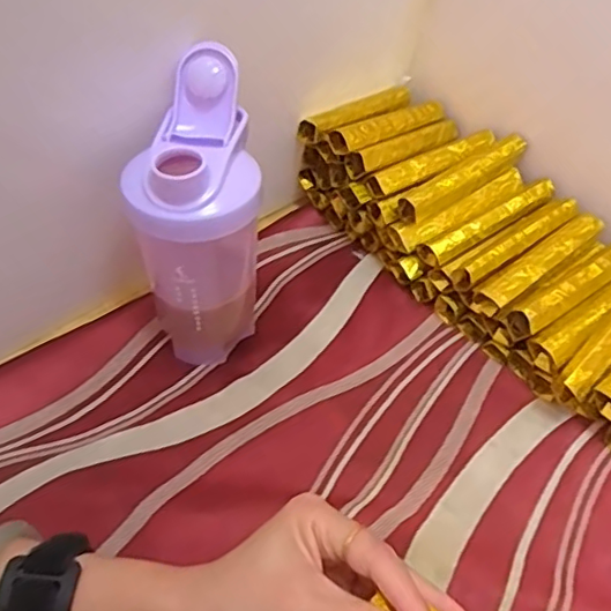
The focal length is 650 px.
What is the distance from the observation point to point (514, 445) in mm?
456

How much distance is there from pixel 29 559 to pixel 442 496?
246 mm

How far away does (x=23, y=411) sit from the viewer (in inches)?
17.86

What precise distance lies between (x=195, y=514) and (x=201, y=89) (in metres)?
0.27

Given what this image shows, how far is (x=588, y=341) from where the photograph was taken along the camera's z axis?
463 mm

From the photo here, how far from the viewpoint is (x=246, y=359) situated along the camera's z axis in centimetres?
49.7

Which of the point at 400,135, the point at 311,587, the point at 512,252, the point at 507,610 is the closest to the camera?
the point at 311,587

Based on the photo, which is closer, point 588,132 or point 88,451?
point 88,451

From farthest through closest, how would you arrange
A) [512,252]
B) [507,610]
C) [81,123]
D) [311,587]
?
[512,252] > [81,123] > [507,610] > [311,587]

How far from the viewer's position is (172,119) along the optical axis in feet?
1.37

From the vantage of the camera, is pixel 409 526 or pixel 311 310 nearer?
pixel 409 526

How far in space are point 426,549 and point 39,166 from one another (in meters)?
0.35

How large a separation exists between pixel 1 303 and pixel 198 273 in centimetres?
18.0

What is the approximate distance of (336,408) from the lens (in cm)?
47.2

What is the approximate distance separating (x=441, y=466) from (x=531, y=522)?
65 mm

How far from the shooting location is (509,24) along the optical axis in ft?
1.90

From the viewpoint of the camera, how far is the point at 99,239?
1.649 ft

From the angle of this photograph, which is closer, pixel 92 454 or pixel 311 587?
pixel 311 587

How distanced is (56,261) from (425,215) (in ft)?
0.96

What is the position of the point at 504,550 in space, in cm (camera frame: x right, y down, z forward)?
(12.1, 14.9, 40.3)

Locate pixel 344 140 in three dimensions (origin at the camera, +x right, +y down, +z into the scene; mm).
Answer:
(33, -140, 543)

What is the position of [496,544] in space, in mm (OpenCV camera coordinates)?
(117, 146, 405)

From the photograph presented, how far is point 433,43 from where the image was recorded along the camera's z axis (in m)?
0.60
